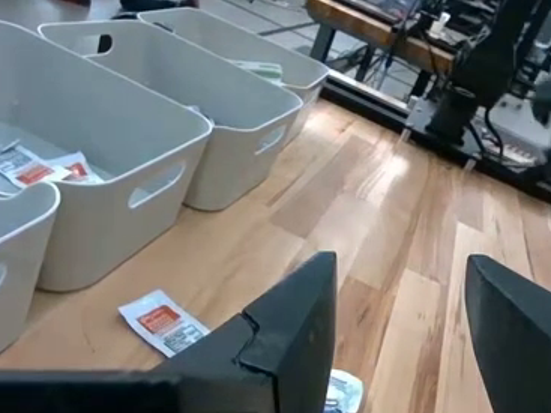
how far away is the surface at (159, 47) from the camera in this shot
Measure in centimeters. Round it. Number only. 52
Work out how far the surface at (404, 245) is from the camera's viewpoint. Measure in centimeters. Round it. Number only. 46
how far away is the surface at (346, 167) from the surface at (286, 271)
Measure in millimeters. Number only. 234
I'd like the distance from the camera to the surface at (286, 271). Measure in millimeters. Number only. 377
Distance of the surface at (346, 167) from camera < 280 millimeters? No
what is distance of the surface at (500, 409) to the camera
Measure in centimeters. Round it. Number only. 8
